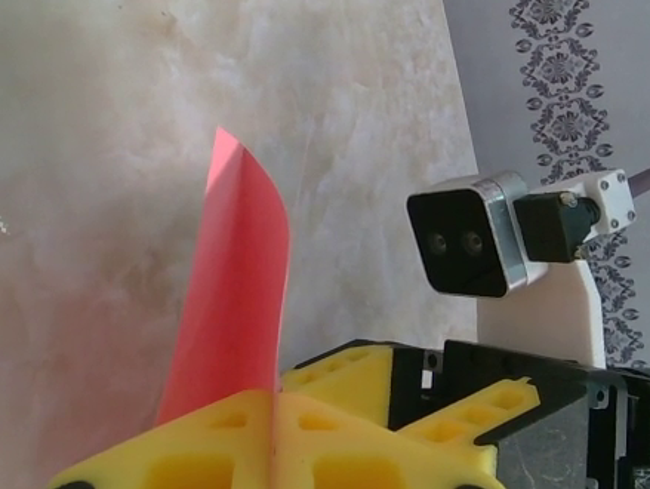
lens-to-point at [618, 183] distance (cm): 20.7
line length the point at [632, 320] to the paper at [237, 279] (cm): 63.5
camera distance difference the point at [632, 320] vs the point at [643, 57] (cm): 9.1
line length the point at [618, 183] to the point at [582, 406] (cm): 9.1
camera range gap the point at [95, 20] over the point at [209, 237] (cm): 5.2
